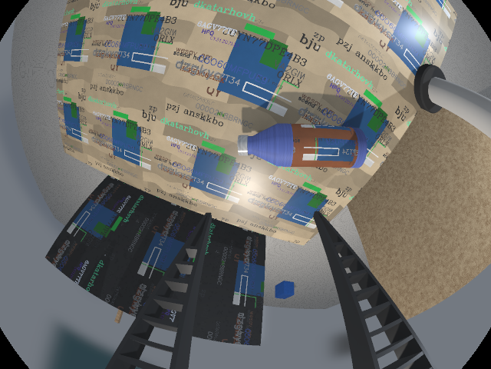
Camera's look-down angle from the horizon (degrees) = 52
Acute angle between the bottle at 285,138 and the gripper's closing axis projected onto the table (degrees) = 3
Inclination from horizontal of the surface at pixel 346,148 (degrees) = 21
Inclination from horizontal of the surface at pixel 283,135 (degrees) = 49
